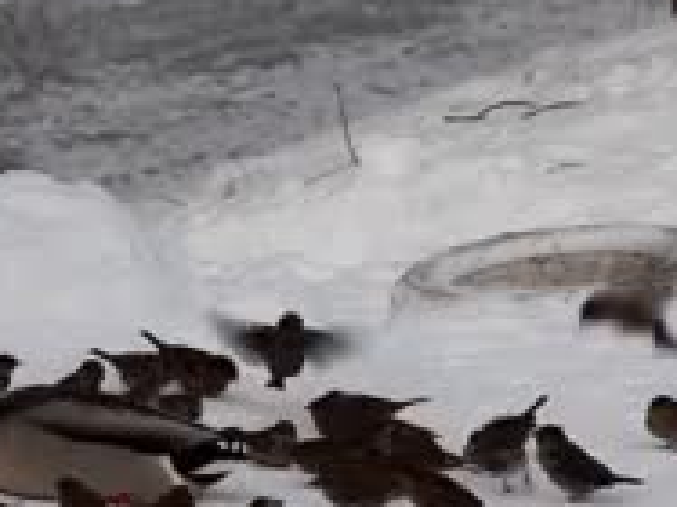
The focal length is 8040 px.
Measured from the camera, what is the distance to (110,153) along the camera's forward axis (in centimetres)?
3034

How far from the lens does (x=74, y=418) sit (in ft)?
43.2

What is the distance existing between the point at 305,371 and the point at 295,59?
17.4 meters

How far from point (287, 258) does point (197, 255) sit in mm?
317

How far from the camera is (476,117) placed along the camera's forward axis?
19.9 meters

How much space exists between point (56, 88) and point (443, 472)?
19175mm

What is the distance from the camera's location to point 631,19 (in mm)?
32063

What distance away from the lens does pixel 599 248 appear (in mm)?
16427

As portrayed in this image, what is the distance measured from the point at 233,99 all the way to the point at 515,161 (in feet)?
44.1

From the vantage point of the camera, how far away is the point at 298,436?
14.2 meters

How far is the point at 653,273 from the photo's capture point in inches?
635

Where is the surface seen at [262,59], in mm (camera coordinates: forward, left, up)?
(32840, 310, 791)

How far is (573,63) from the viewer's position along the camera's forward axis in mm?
21128

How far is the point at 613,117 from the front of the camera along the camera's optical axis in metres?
18.8

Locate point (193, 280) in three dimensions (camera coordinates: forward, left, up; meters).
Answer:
(16.62, 0.30, -0.06)

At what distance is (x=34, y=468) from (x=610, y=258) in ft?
10.8

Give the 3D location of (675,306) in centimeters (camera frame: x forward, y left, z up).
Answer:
(1577, -66, -10)
